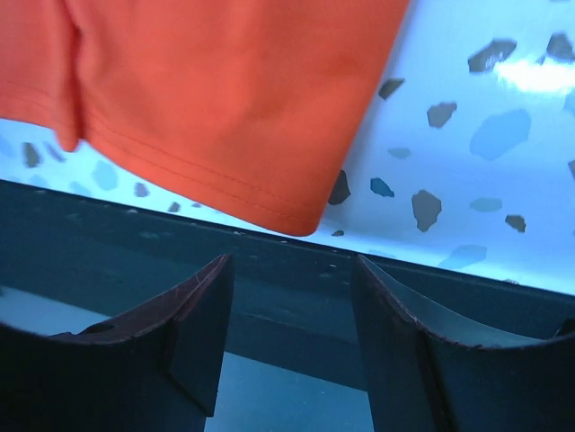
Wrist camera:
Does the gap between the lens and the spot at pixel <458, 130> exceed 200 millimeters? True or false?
false
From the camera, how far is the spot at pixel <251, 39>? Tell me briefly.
It's 122 millimeters away.
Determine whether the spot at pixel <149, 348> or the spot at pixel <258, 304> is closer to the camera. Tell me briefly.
That's the spot at pixel <149, 348>.
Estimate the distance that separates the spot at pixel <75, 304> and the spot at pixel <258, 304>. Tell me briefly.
The distance is about 167 millimeters.
